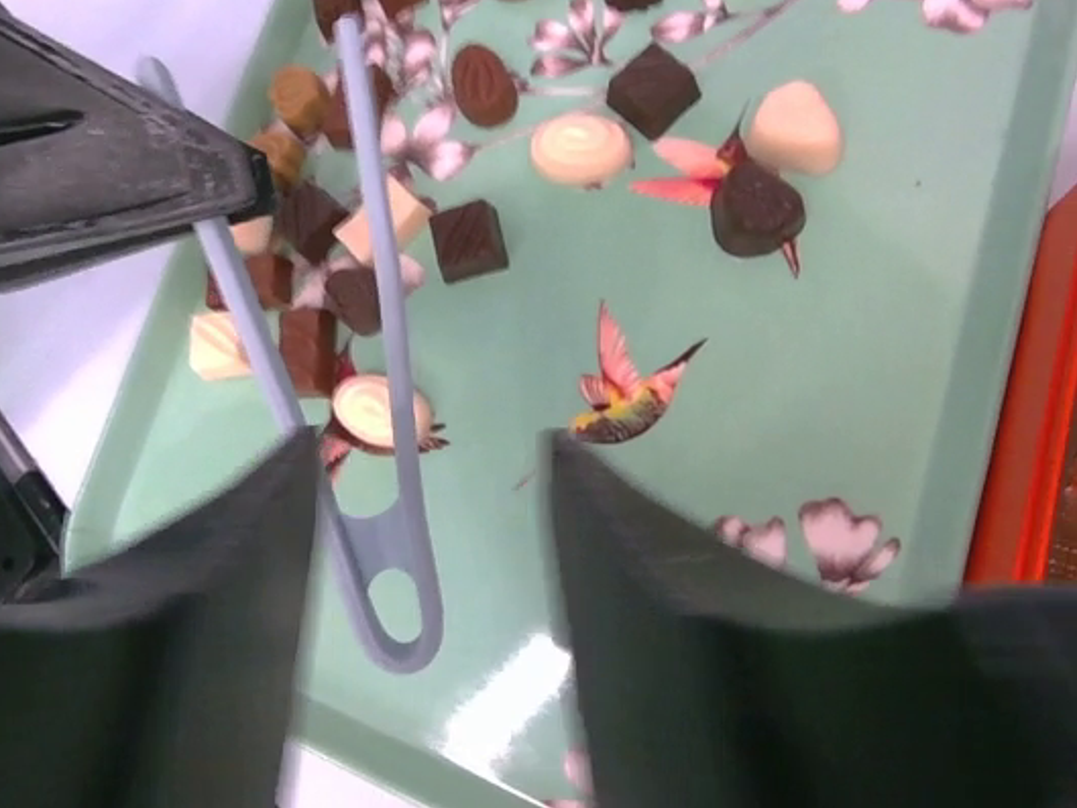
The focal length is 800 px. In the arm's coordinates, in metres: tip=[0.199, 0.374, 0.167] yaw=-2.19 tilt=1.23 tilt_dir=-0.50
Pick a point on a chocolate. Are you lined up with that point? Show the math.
Chocolate: at (654, 88)
Where the gripper would land, going straight down: (567, 527)
Gap right in the image ≈ 0.046 m
Gap up in the image ≈ 0.154 m
Image right, in the arm's axes = (cos(yaw), sin(yaw)) = (cos(-2.19), sin(-2.19)) = (-0.580, -0.814)
Image up, in the arm's axes = (-sin(yaw), cos(yaw)) = (0.814, -0.580)
Move = gap right × image right + gap up × image up = 0.046 × (-0.580, -0.814) + 0.154 × (0.814, -0.580) = (0.099, -0.127) m
Target = tip + move = (0.199, 0.374) + (0.099, -0.127) = (0.298, 0.247) m
Length of the move = √(0.099² + (-0.127)²) = 0.161 m
Lined up (within 0.02 m)? 0.161 ≥ 0.02, so no
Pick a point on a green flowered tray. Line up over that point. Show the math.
Green flowered tray: at (825, 428)
Where the gripper would land, going straight down: (567, 527)
Gap right in the image ≈ 0.087 m
Gap up in the image ≈ 0.028 m
Image right, in the arm's axes = (cos(yaw), sin(yaw)) = (cos(-2.19), sin(-2.19)) = (-0.580, -0.814)
Image up, in the arm's axes = (-sin(yaw), cos(yaw)) = (0.814, -0.580)
Move = gap right × image right + gap up × image up = 0.087 × (-0.580, -0.814) + 0.028 × (0.814, -0.580) = (-0.028, -0.087) m
Target = tip + move = (0.199, 0.374) + (-0.028, -0.087) = (0.171, 0.287) m
Length of the move = √((-0.028)² + (-0.087)²) = 0.091 m
Already lined up (within 0.02 m)? 0.091 ≥ 0.02, so no
